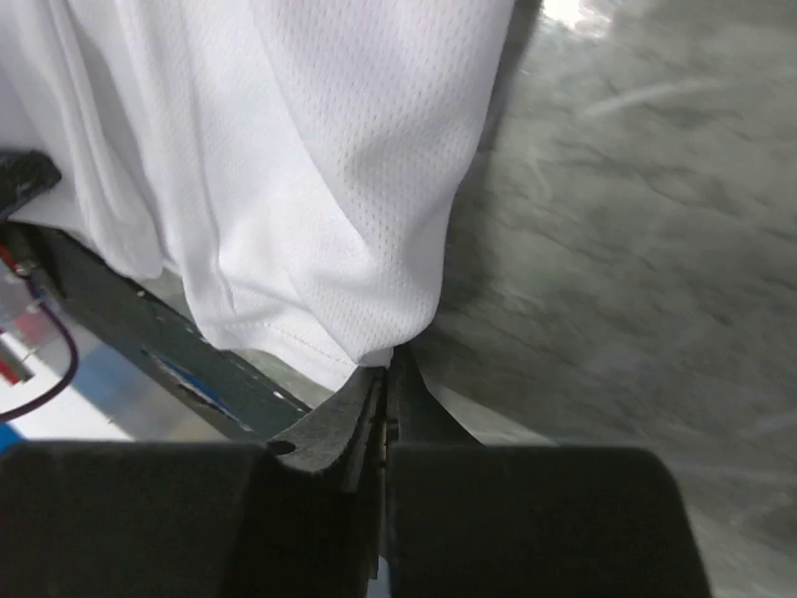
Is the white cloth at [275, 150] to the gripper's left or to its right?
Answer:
left
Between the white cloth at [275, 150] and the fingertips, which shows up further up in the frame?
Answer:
the white cloth at [275, 150]
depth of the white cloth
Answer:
12.1 centimeters
